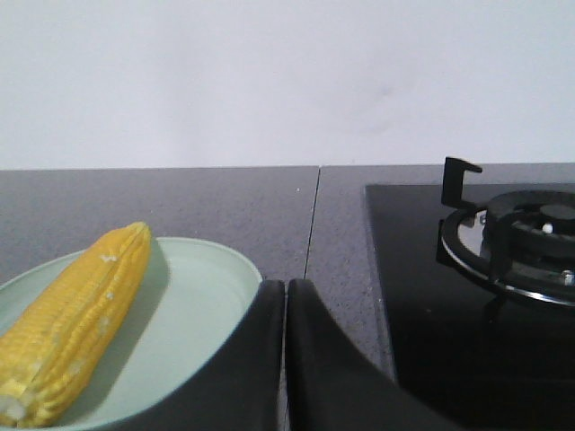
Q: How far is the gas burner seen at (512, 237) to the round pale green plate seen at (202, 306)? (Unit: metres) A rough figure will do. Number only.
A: 0.24
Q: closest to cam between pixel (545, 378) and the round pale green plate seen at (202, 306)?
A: pixel (545, 378)
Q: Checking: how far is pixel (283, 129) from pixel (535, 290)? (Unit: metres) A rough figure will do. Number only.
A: 0.41
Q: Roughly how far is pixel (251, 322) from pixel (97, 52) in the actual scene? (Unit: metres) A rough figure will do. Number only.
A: 0.64
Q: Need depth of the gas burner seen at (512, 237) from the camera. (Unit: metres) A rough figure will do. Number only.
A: 0.35
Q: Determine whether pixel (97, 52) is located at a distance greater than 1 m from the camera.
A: no
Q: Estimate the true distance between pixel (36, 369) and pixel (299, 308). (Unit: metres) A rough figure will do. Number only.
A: 0.19
